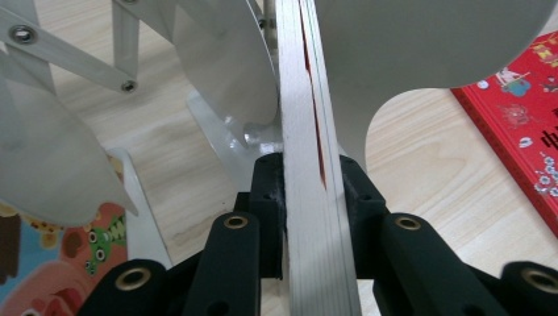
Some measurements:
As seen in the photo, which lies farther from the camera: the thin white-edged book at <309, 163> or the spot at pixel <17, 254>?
the spot at pixel <17, 254>
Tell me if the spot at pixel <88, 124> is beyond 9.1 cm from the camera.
yes
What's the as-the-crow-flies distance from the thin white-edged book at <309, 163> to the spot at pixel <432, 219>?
16.2 cm
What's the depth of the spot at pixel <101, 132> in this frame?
21.4 cm
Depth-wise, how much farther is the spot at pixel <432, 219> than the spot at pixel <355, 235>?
12.9 cm
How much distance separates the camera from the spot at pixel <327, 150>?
8.9 cm
